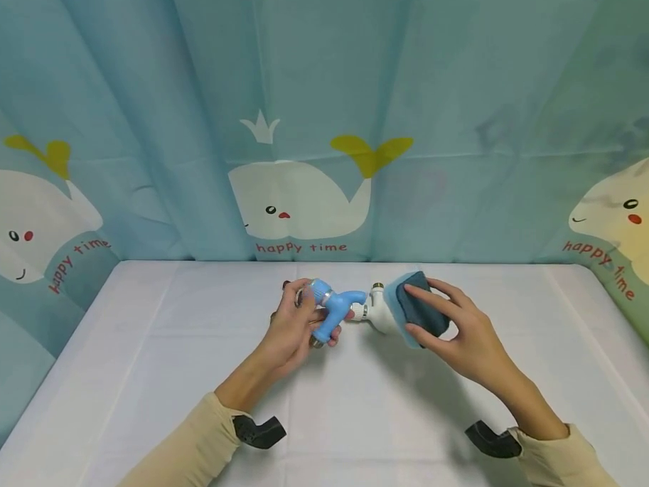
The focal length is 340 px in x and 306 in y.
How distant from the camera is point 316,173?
1.693ft

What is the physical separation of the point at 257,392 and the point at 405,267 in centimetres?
41.1

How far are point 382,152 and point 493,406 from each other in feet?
1.41

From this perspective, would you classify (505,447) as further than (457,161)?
No

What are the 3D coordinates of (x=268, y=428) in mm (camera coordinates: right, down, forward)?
(-63, 233, 377)

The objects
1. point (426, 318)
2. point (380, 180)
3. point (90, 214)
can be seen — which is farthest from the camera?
point (90, 214)

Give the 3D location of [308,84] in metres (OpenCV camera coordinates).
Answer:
(-0.019, -0.208, 0.395)

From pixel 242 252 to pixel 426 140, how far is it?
0.42 metres

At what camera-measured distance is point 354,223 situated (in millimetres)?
619

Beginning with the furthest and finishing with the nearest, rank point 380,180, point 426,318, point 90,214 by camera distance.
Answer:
point 90,214
point 380,180
point 426,318

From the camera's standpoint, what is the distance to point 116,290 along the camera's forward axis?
2.114ft

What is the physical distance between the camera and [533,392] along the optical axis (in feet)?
1.23

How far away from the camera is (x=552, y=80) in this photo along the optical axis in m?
0.42

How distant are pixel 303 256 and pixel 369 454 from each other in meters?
0.39

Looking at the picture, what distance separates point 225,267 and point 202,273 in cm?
4.9

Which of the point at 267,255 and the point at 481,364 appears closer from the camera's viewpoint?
the point at 481,364

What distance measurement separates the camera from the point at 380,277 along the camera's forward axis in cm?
67.1

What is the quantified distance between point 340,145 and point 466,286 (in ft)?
1.34

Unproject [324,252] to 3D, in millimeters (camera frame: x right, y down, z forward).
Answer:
(0, 21, 682)

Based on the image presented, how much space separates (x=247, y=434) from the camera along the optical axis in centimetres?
37.3

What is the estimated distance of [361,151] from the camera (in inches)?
19.31

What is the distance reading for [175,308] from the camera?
62.2 cm
